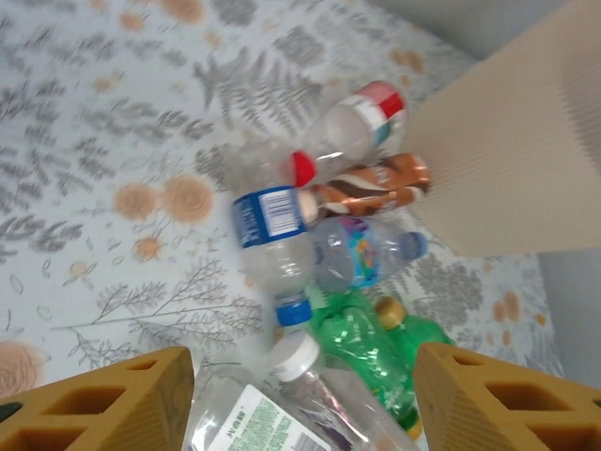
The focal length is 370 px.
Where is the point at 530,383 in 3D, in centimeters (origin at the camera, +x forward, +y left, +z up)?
(6.9, -4.4, -3.0)

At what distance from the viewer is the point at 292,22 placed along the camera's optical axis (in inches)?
16.96

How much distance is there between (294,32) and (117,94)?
22.7cm

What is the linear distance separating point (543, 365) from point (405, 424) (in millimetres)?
369

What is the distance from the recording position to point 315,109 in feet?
1.38

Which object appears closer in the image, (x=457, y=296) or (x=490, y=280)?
(x=457, y=296)

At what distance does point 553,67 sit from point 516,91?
0.116ft

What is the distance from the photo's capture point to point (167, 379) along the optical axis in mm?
79

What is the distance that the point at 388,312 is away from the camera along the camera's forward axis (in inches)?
14.04

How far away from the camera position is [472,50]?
0.72 metres

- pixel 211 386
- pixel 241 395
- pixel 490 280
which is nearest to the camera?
pixel 241 395

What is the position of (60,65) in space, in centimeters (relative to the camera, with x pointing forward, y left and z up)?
(27.9, 18.0, 12.2)

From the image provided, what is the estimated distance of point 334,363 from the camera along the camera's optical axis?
0.30m

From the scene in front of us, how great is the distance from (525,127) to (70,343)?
1.387ft

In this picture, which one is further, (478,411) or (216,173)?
(216,173)

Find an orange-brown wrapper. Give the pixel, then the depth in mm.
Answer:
(371, 185), 365 mm

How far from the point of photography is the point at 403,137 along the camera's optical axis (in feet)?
1.65

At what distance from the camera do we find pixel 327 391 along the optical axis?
0.950ft
